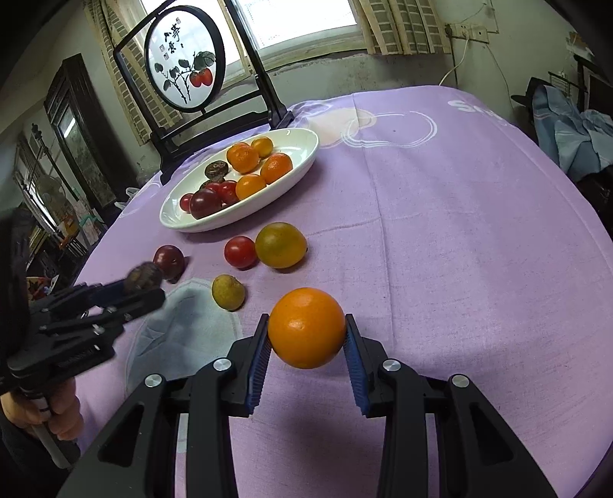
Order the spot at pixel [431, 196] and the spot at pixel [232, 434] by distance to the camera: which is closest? the spot at pixel [232, 434]
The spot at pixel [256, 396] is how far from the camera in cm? 7.4 centimetres
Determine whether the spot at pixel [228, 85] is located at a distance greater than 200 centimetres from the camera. nope
